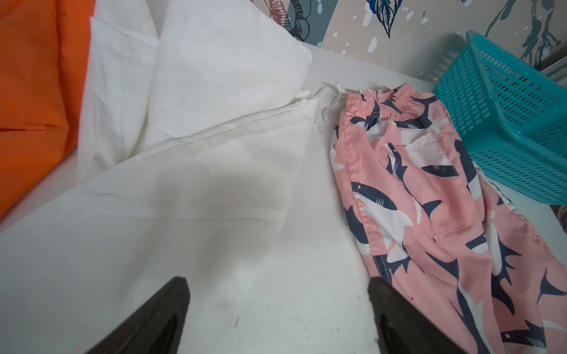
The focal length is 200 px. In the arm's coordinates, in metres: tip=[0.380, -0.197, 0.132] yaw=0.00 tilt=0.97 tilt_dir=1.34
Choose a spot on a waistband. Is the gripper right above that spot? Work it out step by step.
Waistband: at (379, 95)
Where the gripper would land: (242, 283)
Gap right in the picture ≈ 0.205 m
Gap up in the picture ≈ 0.268 m
Picture right, in the arm's axes = (cos(yaw), sin(yaw)) = (cos(0.00), sin(0.00)) = (1.000, 0.000)
Picture up, in the arm's axes = (-sin(yaw), cos(yaw)) = (0.000, 1.000)
Move = gap right × picture right + gap up × picture up = 0.205 × (1.000, 0.000) + 0.268 × (0.000, 1.000) = (0.205, 0.268) m
Target = tip + move = (0.380, -0.197) + (0.205, 0.268) = (0.585, 0.071) m
Length of the move = √(0.205² + 0.268²) = 0.337 m
Lined up (within 0.02 m)? 0.337 ≥ 0.02, so no
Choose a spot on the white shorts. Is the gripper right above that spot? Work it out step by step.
White shorts: at (199, 92)
Where the gripper would land: (242, 283)
Gap right in the picture ≈ -0.069 m
Gap up in the picture ≈ 0.177 m
Picture right, in the arm's axes = (cos(yaw), sin(yaw)) = (cos(0.00), sin(0.00)) = (1.000, 0.000)
Picture up, in the arm's axes = (-sin(yaw), cos(yaw)) = (0.000, 1.000)
Move = gap right × picture right + gap up × picture up = -0.069 × (1.000, 0.000) + 0.177 × (0.000, 1.000) = (-0.069, 0.177) m
Target = tip + move = (0.380, -0.197) + (-0.069, 0.177) = (0.311, -0.020) m
Length of the move = √((-0.069)² + 0.177²) = 0.190 m
Lined up (within 0.02 m)? 0.190 ≥ 0.02, so no
